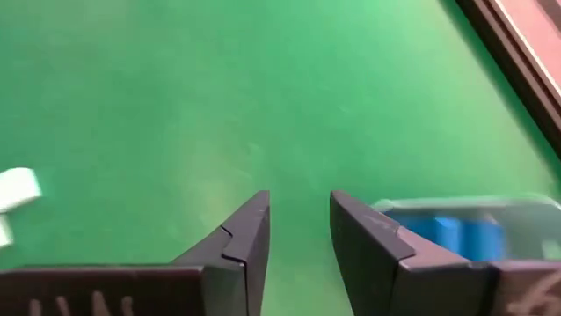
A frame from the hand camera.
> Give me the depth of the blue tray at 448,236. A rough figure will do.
0.22 m.
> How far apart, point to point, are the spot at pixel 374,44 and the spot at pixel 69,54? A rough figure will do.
0.32 m.
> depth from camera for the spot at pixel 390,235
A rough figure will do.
0.07 m.
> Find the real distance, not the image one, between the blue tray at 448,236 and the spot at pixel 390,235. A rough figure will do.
0.19 m.
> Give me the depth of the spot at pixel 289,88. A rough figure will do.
0.29 m.
